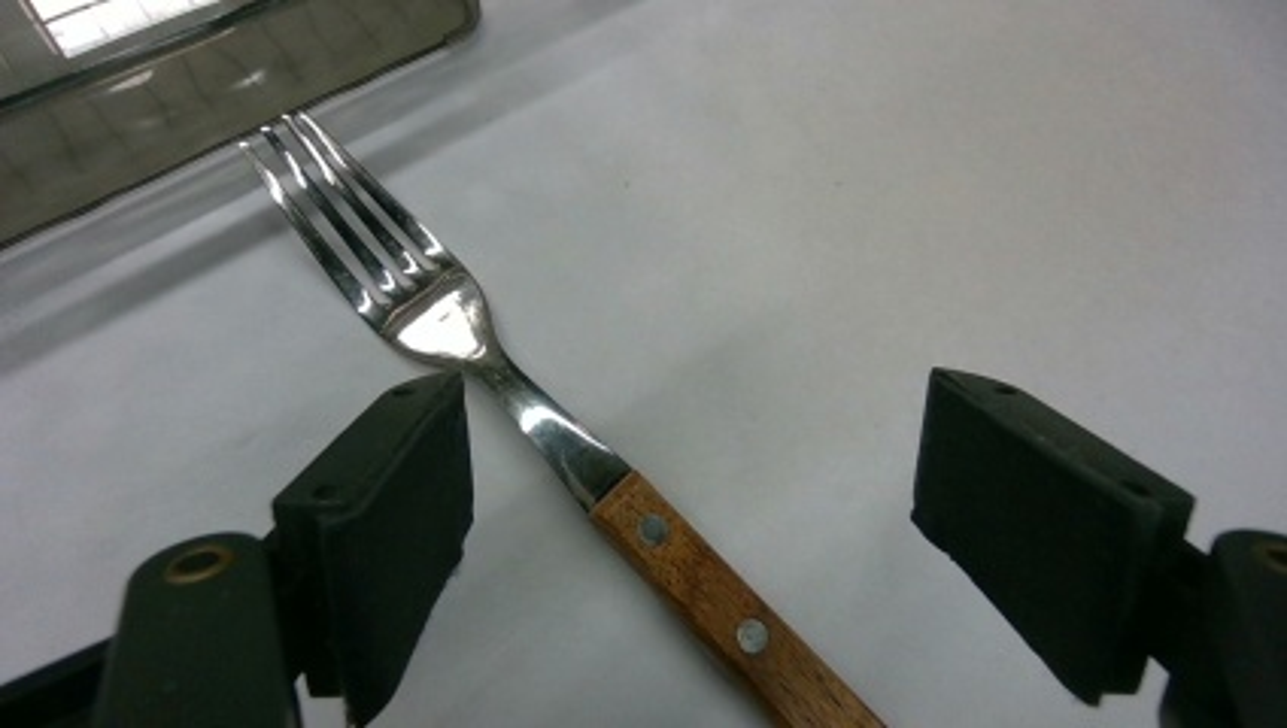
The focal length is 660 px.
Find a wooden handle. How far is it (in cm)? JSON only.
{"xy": [802, 690], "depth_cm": 12.1}
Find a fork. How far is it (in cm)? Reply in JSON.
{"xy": [399, 277], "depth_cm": 14.4}
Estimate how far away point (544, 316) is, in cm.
14.8
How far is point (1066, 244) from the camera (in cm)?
17.7
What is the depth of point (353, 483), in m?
0.066
